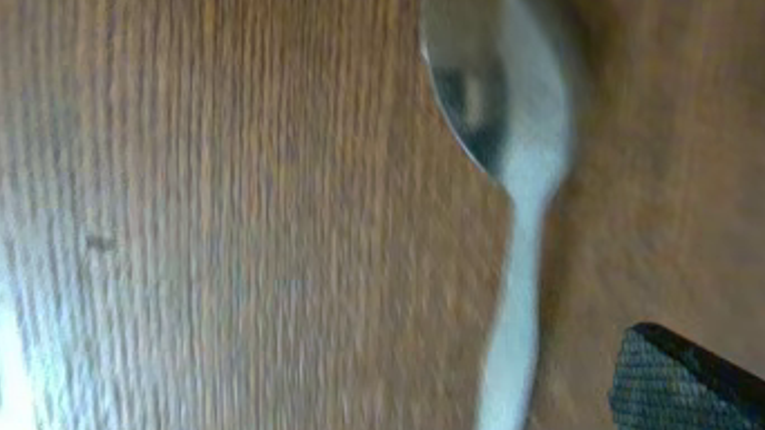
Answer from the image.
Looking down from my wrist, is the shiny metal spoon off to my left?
no

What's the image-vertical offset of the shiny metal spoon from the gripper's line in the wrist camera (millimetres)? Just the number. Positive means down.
-33

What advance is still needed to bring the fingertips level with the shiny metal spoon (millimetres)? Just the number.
38

